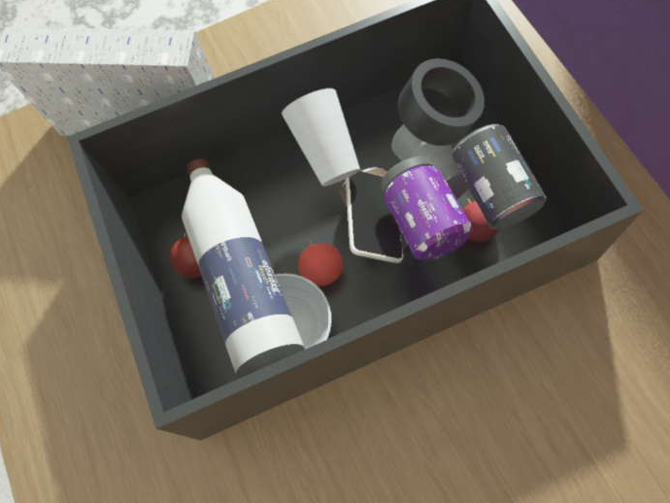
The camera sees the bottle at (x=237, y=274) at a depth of 76 centimeters.
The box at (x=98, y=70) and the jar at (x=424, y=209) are 48 centimeters apart.
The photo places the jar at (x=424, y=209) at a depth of 72 centimeters.
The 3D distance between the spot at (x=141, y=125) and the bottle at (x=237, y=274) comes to 25 centimeters.
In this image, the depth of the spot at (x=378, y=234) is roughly 78 centimeters.
